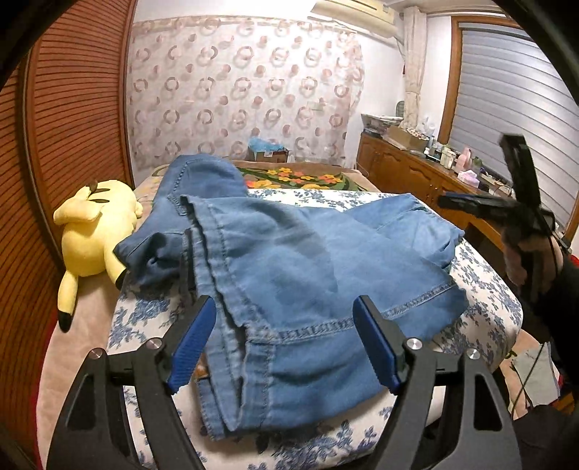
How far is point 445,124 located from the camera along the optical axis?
1.397 meters

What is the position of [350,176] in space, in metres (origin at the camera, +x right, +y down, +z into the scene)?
(0.477, -0.477, 1.509)

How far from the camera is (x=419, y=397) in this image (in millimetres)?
44

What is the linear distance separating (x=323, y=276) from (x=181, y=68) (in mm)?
2125

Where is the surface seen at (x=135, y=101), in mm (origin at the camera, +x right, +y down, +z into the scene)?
(-1345, -1279, 1381)

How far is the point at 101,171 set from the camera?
27.58 inches

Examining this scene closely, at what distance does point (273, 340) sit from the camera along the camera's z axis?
0.144 meters

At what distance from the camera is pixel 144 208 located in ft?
2.493

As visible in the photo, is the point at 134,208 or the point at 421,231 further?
the point at 134,208

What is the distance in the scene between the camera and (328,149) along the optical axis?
2.095 meters

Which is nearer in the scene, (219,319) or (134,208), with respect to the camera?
(219,319)

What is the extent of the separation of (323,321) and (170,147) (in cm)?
214.8

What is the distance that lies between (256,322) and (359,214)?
310mm

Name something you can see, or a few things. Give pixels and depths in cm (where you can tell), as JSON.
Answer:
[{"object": "yellow plush toy", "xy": [93, 231], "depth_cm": 39.3}, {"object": "blue-flowered white cover", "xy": [485, 300]}, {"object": "cardboard box", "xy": [269, 155], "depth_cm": 183.6}, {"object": "wooden slatted wardrobe", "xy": [65, 108]}, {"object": "wooden cabinet", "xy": [416, 173], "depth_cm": 146.9}]

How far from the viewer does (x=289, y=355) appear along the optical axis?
0.453 feet

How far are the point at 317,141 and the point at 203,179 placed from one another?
77.35 inches

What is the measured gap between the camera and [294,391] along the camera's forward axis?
0.404 feet

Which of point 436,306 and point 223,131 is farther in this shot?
point 223,131
